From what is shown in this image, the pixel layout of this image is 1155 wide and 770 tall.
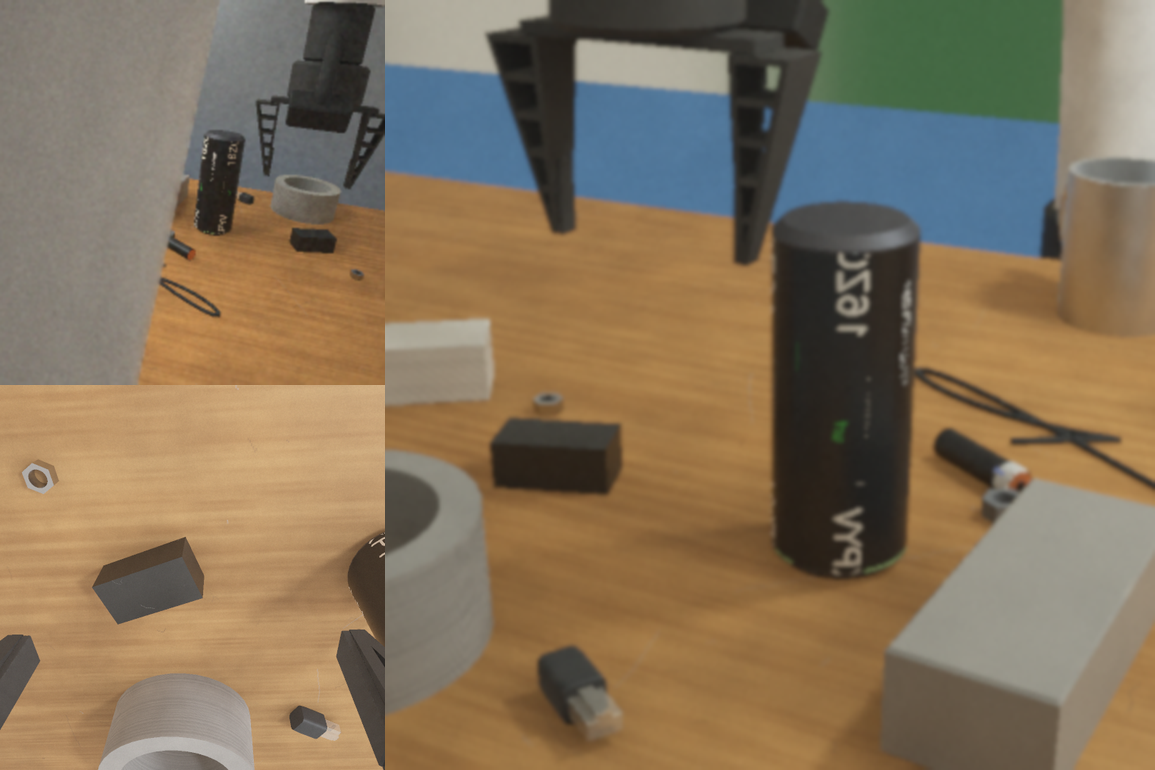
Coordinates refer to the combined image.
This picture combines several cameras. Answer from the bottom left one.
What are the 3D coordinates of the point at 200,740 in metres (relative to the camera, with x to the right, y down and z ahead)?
(0.005, 0.095, 0.210)

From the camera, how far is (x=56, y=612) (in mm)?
226

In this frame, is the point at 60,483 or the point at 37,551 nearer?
the point at 60,483

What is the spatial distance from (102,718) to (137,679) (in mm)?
55

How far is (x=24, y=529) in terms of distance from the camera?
0.196 meters

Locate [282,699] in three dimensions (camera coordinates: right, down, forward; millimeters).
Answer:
(66, 89, 258)

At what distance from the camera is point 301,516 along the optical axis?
18.1 centimetres

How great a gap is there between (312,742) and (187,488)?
9.09 inches

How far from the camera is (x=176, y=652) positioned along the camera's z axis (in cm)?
23.9

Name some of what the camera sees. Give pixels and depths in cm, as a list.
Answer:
- plug [313,724]: 25.0 cm
- nut [35,482]: 17.8 cm
- block [150,581]: 18.3 cm

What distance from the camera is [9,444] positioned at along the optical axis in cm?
17.2

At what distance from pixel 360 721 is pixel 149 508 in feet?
0.739

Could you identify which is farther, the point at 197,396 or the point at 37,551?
the point at 37,551

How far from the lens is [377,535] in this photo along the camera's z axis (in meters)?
0.179

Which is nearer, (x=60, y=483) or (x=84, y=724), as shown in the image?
(x=60, y=483)

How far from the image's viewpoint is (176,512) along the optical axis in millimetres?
185

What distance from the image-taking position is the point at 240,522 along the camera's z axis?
0.608ft

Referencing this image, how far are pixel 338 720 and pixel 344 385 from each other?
0.755ft
